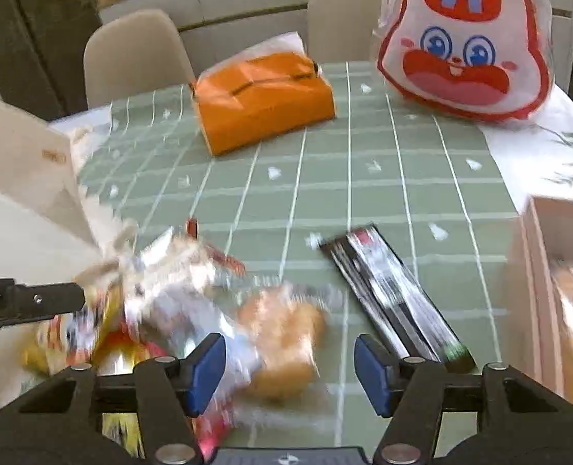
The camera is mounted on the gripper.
Looking at point (520,403) and point (72,347), the one further back is point (72,347).
Measured from the camera, point (316,164) is 15.0 in away.
Point (167,345) sits 9.6 in from the camera.
